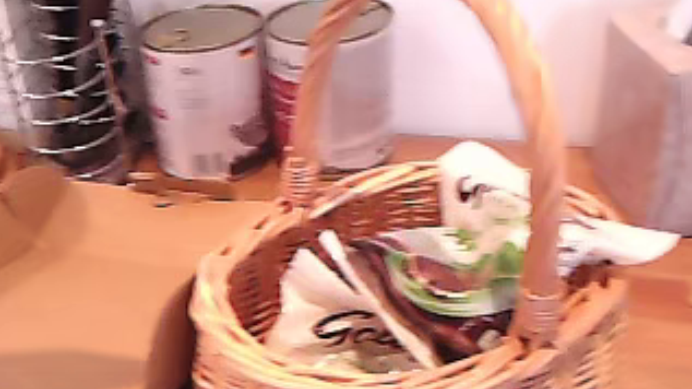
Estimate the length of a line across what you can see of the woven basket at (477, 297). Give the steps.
Physical size ~ 18.9 cm
Edges: (277, 201), (614, 363)
Apparent size = sqrt((614 - 277)**2 + (363 - 201)**2) = 374 px
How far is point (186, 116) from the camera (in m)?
0.796
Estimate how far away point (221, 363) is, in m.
0.456
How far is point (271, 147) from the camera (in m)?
0.841
